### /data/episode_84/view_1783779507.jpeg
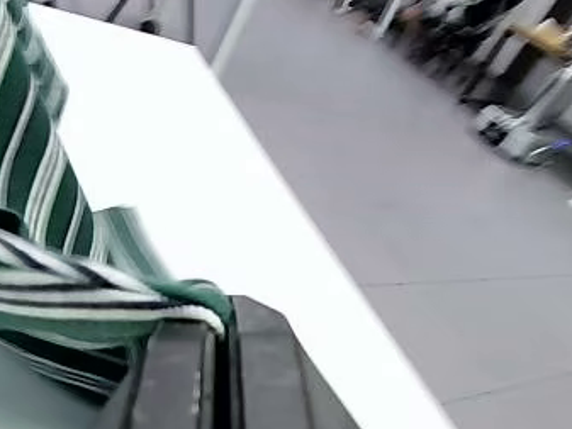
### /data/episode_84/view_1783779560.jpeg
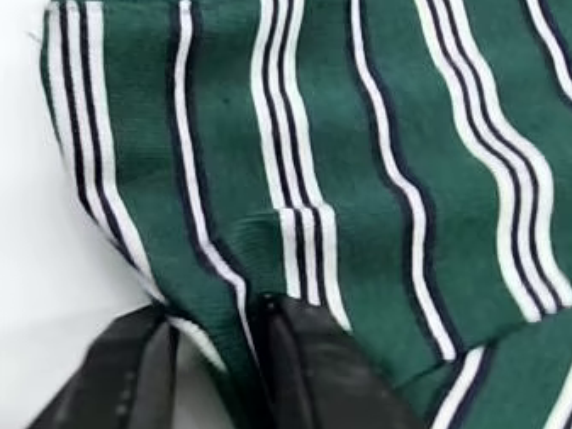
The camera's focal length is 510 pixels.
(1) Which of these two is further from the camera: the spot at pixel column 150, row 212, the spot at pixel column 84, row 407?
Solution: the spot at pixel column 150, row 212
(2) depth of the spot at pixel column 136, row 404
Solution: 2.6 inches
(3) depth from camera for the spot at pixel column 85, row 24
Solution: 4.4 inches
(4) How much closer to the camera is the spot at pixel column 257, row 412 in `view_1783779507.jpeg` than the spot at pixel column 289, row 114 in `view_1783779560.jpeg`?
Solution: 2.0 inches
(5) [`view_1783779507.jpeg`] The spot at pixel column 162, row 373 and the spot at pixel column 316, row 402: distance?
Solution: 0.8 inches
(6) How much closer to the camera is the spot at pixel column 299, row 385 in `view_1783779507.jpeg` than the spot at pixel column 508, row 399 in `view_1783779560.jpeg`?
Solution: 1.5 inches
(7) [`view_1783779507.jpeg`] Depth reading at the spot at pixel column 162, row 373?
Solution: 2.6 inches
